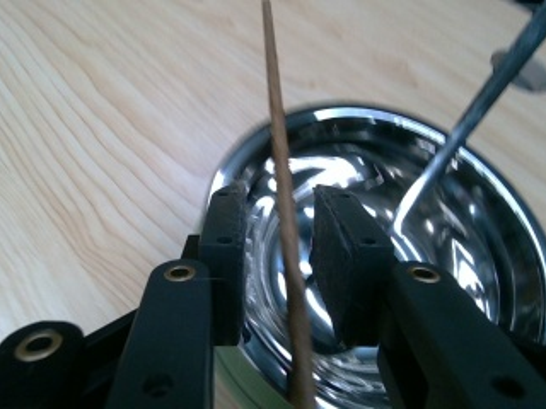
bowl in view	Yes
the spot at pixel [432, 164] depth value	17.4 centimeters
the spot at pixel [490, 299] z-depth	15.8 centimeters
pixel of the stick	[277, 145]
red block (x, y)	Red block not found
